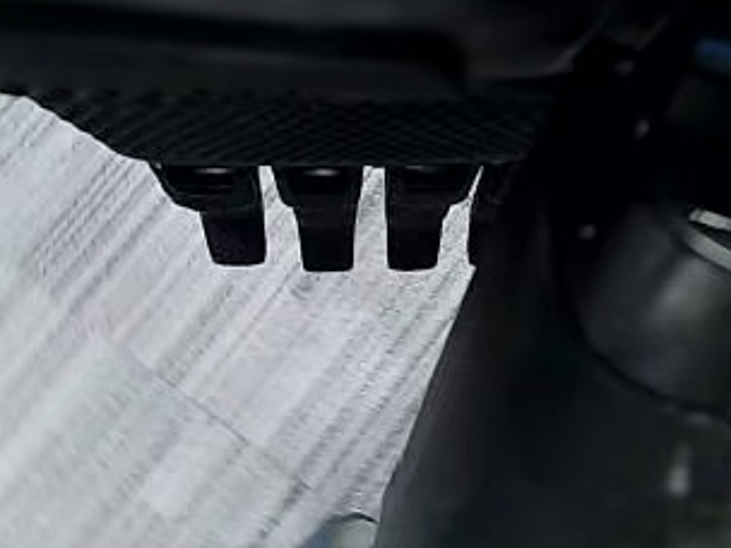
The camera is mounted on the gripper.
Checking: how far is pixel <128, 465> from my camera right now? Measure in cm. Approximately 56.8 cm.
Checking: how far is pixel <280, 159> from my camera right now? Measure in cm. Approximately 8.8 cm.
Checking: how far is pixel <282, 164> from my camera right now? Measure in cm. Approximately 9.3 cm.
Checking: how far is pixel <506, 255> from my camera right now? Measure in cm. Approximately 6.4 cm.
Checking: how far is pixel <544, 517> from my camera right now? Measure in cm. Approximately 6.1 cm.
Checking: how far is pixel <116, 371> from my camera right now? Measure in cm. Approximately 58.9 cm.
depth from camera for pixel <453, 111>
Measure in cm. I'd estimate 7.4 cm.
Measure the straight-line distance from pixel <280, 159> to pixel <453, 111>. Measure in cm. About 2.3 cm, straight-line.
